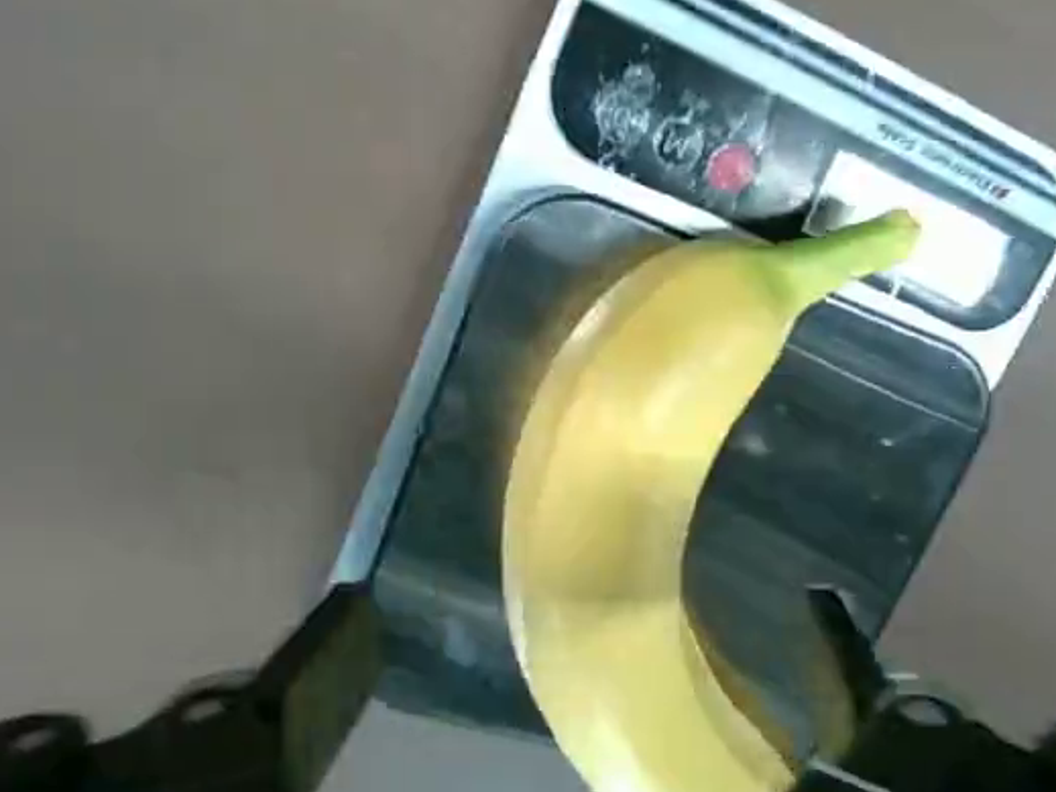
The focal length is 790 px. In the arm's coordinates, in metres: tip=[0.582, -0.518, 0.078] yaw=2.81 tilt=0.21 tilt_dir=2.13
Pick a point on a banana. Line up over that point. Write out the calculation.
Banana: at (633, 522)
Spot straight below the gripper: (586, 569)
Error right in the picture: about 0.010 m
Error up in the picture: about 0.010 m
Picture right, in the arm's axes = (cos(yaw), sin(yaw)) = (cos(2.81), sin(2.81)) = (-0.946, 0.326)
Picture up, in the arm's axes = (-sin(yaw), cos(yaw)) = (-0.326, -0.946)
Move = error right * picture right + error up * picture up = 0.010 * (-0.946, 0.326) + 0.010 * (-0.326, -0.946) = (-0.013, -0.006) m
Goal = tip + move = (0.582, -0.518) + (-0.013, -0.006) = (0.569, -0.524) m
Length of the move = sqrt((-0.013)^2 + (-0.006)^2) = 0.014 m
Lined up before the move (within 0.02 m)? 0.014 < 0.02, so yes
